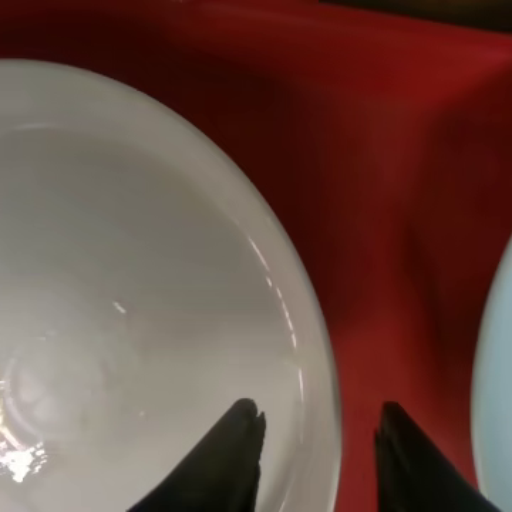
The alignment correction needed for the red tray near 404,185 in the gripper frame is 2.5 centimetres to the right and 3.5 centimetres up.
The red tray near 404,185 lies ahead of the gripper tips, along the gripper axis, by 5.2 centimetres.
